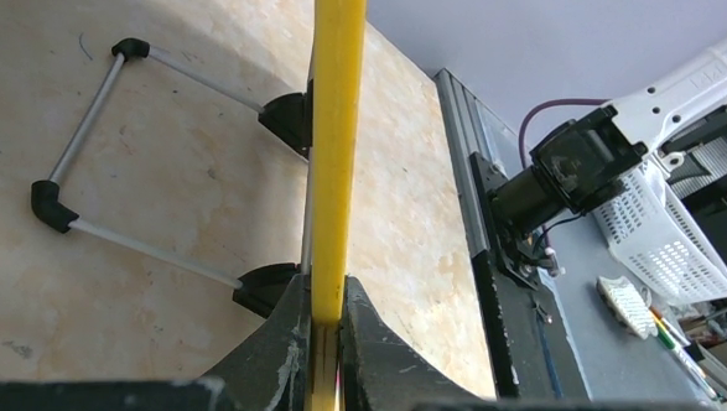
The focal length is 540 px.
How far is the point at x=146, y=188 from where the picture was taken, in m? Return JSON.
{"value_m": 0.271}
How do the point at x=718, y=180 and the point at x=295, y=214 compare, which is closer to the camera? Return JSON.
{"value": "point at x=295, y=214"}
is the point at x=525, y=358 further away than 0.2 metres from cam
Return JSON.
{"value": true}
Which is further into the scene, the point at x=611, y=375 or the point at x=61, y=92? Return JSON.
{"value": "point at x=611, y=375"}
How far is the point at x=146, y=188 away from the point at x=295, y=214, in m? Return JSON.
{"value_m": 0.108}
